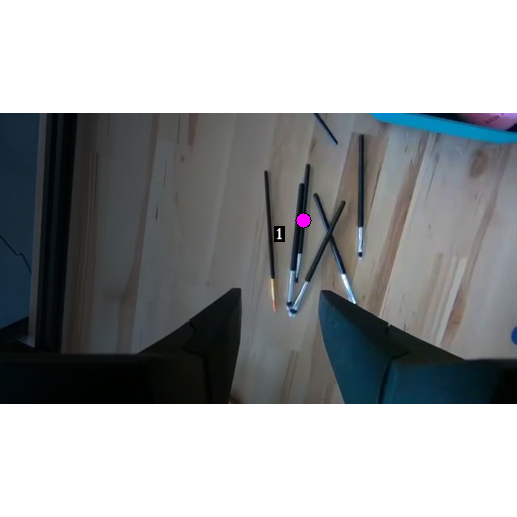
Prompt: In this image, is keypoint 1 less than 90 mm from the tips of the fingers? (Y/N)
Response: N

